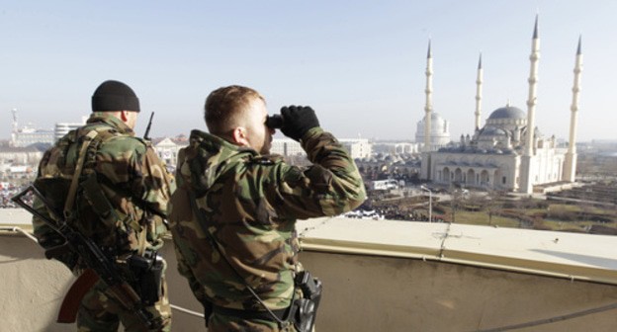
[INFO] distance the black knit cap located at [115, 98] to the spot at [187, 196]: 2.8 ft
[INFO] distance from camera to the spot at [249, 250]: 4.9 ft
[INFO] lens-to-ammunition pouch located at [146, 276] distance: 6.3 ft
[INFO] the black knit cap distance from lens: 7.0 ft
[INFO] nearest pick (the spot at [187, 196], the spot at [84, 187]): the spot at [187, 196]
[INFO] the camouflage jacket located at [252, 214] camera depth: 4.8 ft
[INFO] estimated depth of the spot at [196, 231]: 5.0 ft
